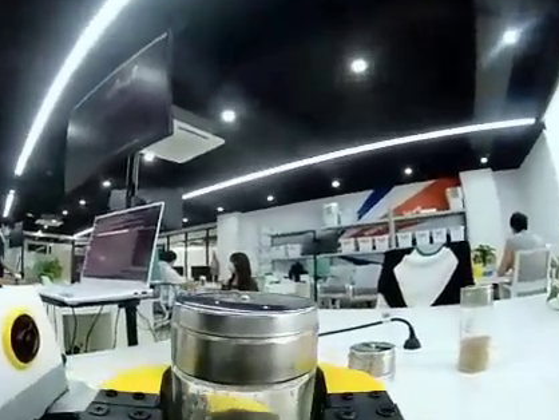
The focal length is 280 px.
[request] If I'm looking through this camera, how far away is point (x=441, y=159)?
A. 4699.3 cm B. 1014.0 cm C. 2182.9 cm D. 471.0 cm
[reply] D.
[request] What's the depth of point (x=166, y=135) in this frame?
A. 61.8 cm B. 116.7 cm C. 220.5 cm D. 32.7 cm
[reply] A.
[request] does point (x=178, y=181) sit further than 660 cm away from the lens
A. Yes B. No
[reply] B.
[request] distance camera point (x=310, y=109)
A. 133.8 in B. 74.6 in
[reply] A.
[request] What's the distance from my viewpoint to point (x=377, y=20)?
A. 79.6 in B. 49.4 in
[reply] A.
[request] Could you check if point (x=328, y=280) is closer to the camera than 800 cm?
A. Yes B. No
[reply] A.
